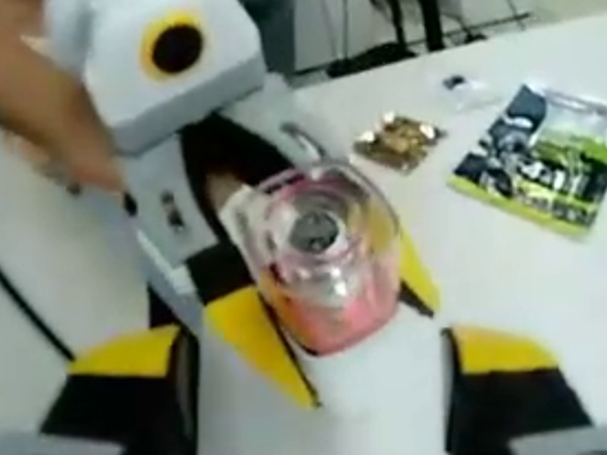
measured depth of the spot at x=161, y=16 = 146 mm
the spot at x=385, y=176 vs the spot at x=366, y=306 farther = the spot at x=385, y=176
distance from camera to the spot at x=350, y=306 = 124 mm
